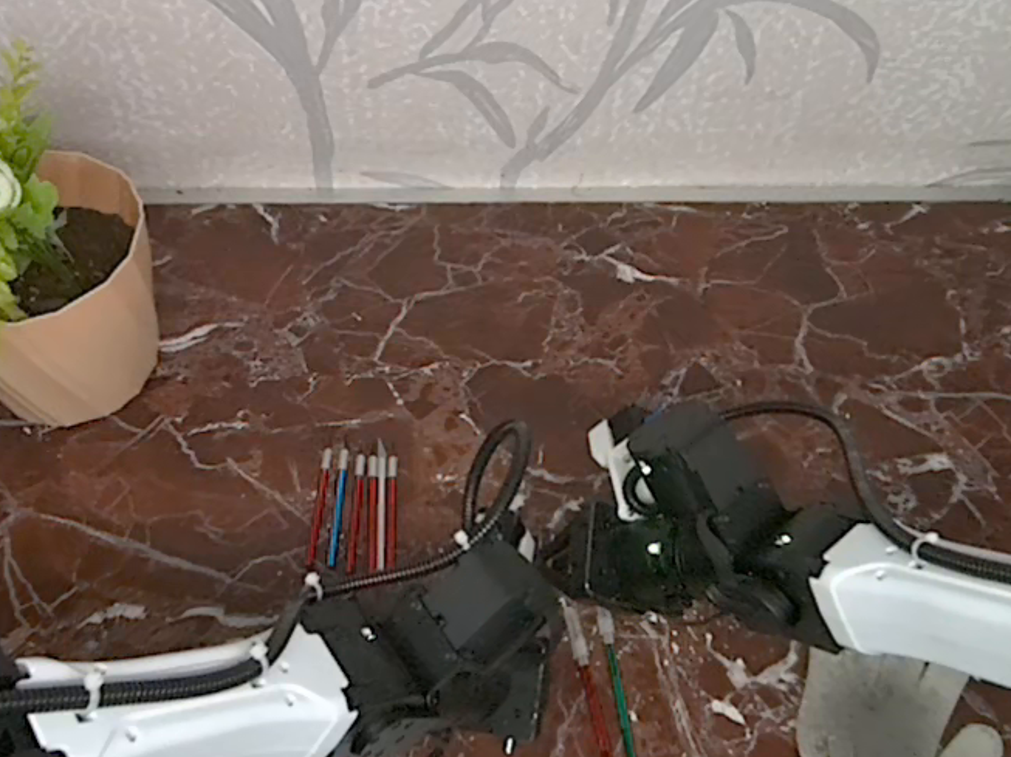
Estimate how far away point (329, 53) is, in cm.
113.3
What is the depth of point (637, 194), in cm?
126.9
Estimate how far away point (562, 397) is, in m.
1.076
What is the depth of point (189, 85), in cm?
116.8
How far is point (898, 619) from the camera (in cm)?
59.6
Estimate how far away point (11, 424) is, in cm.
105.3
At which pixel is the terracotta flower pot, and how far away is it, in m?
(85, 333), 0.909 m
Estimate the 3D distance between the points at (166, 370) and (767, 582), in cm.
63.6
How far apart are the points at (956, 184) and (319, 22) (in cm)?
71.9
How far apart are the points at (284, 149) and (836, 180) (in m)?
0.611
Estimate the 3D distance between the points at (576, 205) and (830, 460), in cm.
38.7
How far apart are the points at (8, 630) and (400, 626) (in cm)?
43.0
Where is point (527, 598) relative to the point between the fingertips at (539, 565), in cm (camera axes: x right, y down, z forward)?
-2.2, -3.2, -21.7
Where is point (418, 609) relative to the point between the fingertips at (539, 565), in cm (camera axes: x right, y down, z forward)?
-8.5, -2.4, -21.2
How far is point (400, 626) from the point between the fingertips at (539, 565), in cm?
23.2
